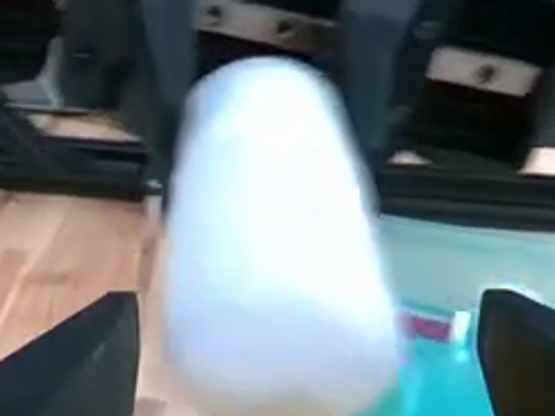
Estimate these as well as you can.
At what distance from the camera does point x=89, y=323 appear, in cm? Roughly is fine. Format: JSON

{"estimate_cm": 9}

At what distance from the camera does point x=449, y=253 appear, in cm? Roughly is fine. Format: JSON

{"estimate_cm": 45}

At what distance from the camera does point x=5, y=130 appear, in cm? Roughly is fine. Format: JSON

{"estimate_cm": 55}

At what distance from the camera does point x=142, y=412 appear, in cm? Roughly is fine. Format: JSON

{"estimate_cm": 38}

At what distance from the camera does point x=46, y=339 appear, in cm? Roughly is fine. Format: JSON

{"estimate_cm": 9}

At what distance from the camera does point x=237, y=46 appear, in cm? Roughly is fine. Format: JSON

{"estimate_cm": 19}

